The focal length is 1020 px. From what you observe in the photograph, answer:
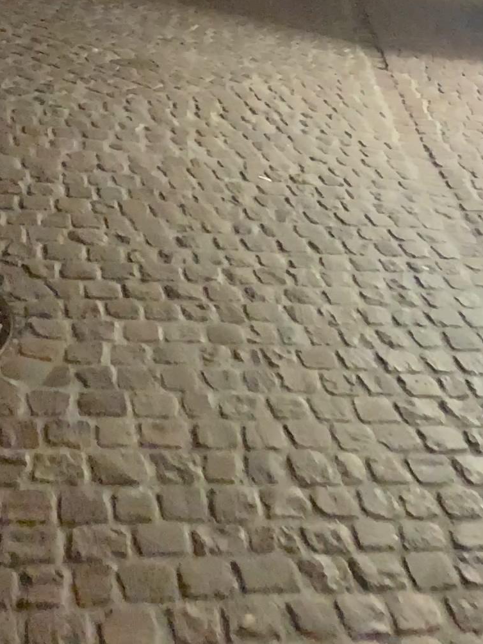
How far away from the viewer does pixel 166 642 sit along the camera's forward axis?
172 cm

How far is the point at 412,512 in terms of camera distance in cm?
210

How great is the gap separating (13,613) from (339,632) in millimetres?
553

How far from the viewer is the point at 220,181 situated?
140 inches

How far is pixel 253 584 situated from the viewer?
6.12 ft

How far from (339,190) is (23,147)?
1112 mm

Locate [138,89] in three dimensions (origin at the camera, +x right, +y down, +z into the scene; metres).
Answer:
(-0.43, -0.97, 4.26)

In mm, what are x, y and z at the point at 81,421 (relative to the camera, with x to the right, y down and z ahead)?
(-343, 212, 2224)

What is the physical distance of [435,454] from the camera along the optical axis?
7.54 ft

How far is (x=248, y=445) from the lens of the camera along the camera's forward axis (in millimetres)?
2237

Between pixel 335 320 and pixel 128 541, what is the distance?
107 cm

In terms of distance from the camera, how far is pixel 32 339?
8.17ft

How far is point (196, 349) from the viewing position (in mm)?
2558

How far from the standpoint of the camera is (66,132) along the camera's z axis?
12.2ft

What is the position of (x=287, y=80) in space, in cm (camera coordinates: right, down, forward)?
(21, -112, 472)
